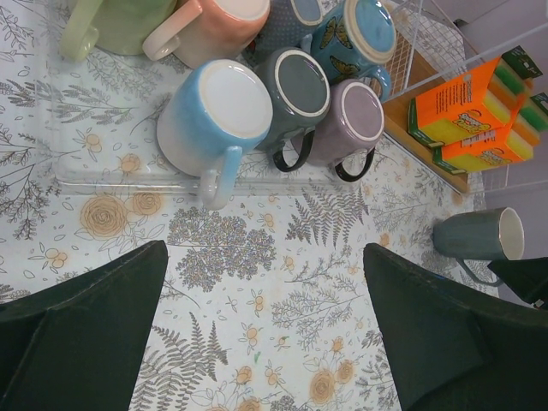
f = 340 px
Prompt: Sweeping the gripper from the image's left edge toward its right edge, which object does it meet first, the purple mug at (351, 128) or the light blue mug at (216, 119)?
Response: The light blue mug

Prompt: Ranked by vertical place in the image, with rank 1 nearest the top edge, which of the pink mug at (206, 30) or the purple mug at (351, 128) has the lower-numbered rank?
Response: The pink mug

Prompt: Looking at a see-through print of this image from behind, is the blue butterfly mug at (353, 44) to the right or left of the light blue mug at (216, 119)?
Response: Left

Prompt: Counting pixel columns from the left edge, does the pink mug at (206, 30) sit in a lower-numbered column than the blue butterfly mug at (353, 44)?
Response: Yes

